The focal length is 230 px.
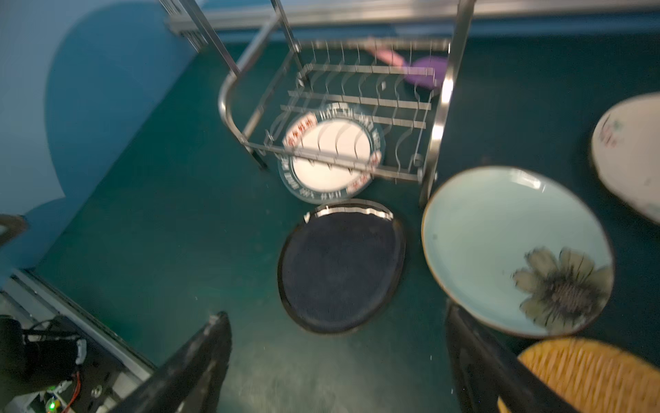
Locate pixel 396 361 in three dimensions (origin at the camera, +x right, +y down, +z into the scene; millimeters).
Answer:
(80, 198, 284)

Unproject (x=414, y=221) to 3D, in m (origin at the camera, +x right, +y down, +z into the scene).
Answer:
(0.124, 0.046, 0.348)

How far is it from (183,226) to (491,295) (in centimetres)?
51.4

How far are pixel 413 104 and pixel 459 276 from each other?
285 millimetres

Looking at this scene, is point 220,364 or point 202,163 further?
point 202,163

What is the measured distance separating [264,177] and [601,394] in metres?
0.501

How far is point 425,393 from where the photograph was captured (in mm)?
266

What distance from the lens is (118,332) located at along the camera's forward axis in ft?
1.284

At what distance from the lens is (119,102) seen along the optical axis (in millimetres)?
611

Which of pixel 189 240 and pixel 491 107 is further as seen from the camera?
pixel 189 240

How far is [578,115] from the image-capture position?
35.5 centimetres

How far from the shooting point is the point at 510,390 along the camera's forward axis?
64 mm

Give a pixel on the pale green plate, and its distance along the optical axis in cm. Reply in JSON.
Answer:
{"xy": [501, 243], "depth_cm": 30.4}

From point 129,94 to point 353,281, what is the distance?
74.7cm

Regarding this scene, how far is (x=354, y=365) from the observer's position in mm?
292

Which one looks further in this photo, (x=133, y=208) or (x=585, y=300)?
(x=133, y=208)

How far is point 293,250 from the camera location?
14.30 inches

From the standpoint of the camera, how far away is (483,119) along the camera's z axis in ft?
1.278
